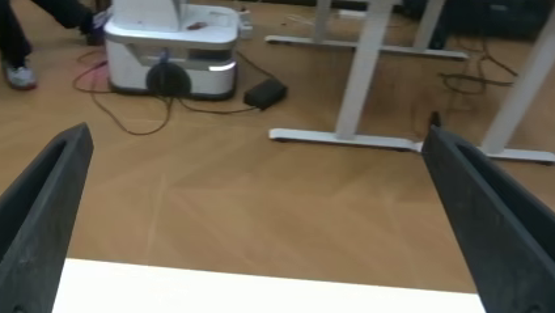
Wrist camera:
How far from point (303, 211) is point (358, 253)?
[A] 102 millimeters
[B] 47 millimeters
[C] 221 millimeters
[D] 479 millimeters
C
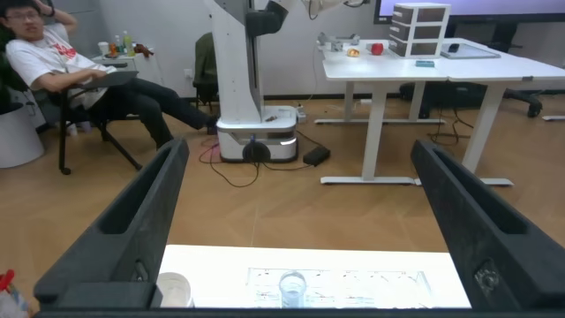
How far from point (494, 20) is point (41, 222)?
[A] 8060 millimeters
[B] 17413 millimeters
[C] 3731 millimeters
C
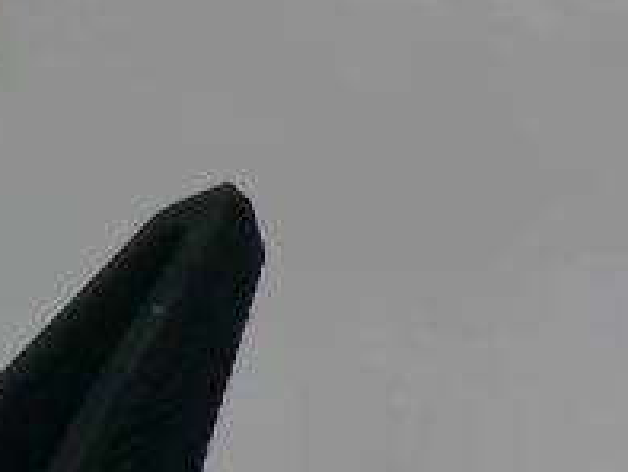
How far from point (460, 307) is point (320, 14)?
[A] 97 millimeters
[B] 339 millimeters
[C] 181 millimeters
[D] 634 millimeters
C
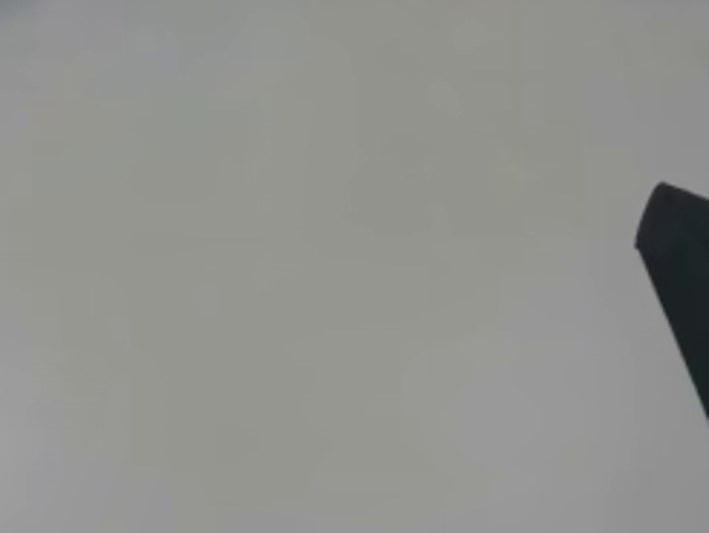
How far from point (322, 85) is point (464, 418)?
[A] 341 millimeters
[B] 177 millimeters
B
